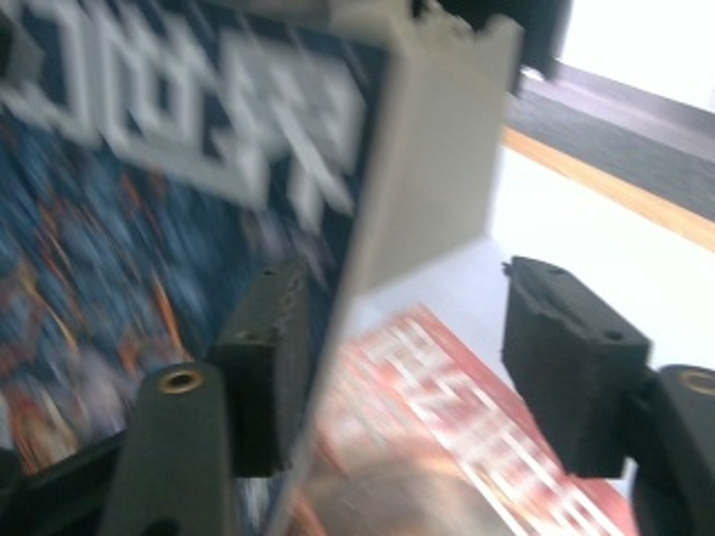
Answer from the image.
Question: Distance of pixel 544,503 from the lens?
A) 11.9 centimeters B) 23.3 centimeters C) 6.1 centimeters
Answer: B

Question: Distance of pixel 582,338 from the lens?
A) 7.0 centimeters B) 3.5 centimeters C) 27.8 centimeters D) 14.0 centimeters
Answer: A

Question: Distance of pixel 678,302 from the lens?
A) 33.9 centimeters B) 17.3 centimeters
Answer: A

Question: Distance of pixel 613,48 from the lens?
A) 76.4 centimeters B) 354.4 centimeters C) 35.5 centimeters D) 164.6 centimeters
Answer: D

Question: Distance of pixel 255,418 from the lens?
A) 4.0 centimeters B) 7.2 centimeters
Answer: B

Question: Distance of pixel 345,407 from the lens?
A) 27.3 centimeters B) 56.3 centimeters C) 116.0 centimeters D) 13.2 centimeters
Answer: A

